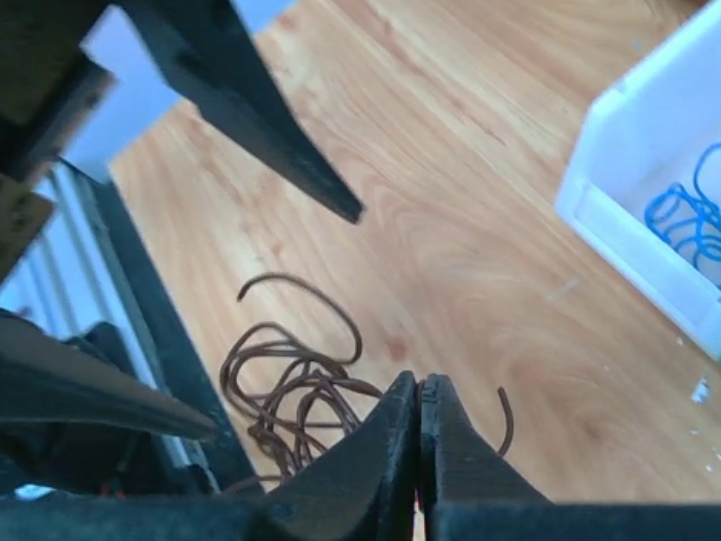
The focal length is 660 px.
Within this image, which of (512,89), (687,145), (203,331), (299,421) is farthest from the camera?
(203,331)

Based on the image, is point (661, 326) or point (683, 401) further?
point (661, 326)

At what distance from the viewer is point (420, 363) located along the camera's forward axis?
0.39 meters

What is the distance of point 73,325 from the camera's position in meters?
0.55

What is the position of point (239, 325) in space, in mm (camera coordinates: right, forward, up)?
(-81, 469, -38)

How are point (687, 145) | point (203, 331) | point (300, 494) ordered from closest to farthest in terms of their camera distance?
point (300, 494) → point (687, 145) → point (203, 331)

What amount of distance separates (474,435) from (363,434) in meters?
0.02

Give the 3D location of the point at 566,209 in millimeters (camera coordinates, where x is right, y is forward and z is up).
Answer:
(111, 345, 33)

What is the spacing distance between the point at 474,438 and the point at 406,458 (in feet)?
0.04

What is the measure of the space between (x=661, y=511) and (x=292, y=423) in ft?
1.27

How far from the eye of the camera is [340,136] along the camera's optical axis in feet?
1.66

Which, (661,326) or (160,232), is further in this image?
(160,232)

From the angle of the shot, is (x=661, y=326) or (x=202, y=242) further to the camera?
(x=202, y=242)

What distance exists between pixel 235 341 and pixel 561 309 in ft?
0.73

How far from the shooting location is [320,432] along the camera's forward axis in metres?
0.40

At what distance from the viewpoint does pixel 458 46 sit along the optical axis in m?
0.49

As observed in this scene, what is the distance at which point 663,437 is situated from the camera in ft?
1.00

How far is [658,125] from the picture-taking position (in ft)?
1.10

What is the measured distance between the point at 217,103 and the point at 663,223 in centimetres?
25.9

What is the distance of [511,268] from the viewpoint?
1.271ft

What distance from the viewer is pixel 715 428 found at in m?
0.29

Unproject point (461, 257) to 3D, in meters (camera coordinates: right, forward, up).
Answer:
(0.064, 0.407, 0.008)

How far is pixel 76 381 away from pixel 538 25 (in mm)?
398
